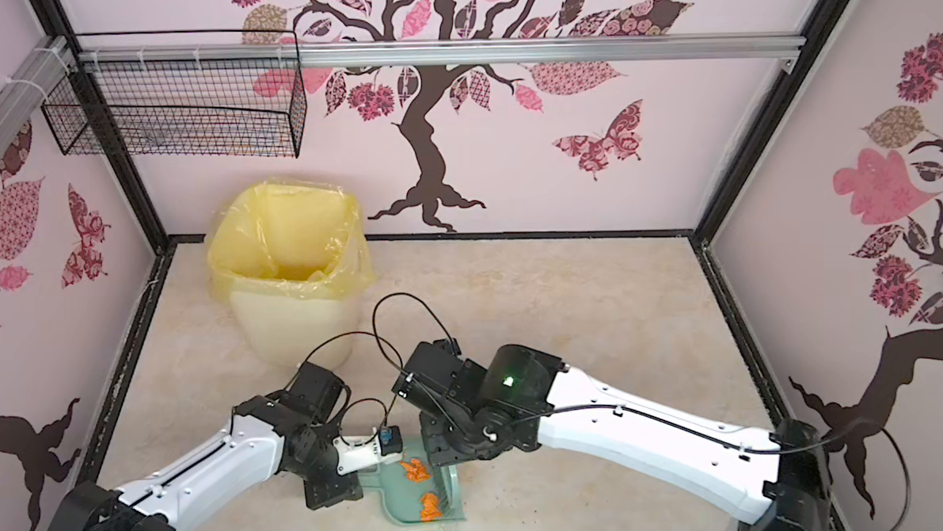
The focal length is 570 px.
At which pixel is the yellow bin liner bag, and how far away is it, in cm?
(269, 238), 99.9 cm
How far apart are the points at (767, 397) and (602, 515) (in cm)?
42.3
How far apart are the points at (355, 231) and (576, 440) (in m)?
0.501
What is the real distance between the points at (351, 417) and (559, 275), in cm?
51.5
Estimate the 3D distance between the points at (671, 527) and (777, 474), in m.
0.495
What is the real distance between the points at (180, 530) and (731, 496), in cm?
44.3
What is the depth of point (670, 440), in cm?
46.3
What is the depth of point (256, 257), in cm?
96.5
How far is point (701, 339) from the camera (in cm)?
107.3
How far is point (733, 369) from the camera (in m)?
1.035
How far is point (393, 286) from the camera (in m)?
1.153
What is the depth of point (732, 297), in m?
1.194
